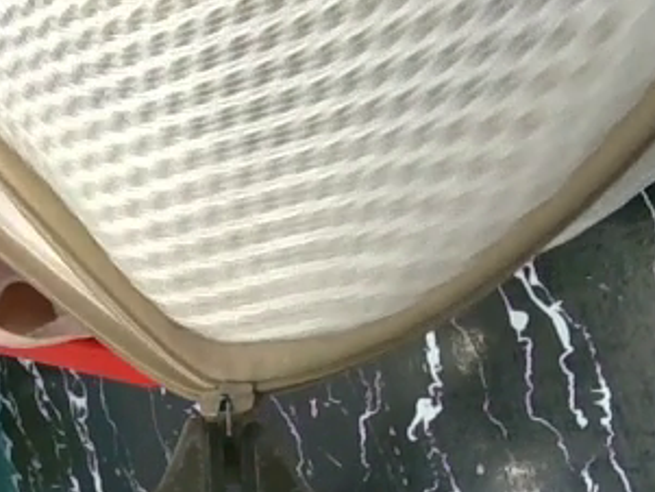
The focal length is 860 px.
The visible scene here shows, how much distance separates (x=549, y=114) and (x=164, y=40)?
0.186 ft

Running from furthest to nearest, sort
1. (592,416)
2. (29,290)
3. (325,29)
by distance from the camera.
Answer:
(29,290)
(592,416)
(325,29)

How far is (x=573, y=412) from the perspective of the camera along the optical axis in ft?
0.933

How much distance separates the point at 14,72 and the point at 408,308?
7.6 centimetres

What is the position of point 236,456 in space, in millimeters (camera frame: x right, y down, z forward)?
(-13, 30, 120)

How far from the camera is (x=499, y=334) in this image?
0.987 feet

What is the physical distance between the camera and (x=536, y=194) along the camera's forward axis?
12.2cm

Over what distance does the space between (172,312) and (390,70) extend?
0.164ft

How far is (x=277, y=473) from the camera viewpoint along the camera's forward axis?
0.367ft

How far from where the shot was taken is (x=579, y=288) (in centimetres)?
27.8

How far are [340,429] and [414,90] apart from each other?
263mm

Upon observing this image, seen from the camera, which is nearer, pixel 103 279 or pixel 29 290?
pixel 103 279

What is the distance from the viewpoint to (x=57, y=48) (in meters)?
0.137

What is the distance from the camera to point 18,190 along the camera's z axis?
142 mm

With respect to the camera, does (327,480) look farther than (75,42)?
Yes

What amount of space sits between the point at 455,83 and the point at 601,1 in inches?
0.82

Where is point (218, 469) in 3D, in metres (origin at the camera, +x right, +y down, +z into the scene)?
(-0.015, 0.030, 0.113)

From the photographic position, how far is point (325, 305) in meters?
0.128

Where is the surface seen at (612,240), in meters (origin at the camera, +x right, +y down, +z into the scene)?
(0.086, -0.001, 0.269)

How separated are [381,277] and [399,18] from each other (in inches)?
1.40

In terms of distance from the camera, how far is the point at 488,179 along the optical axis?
0.121m

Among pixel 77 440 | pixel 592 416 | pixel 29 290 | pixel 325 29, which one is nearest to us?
pixel 325 29

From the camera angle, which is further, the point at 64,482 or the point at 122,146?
the point at 64,482
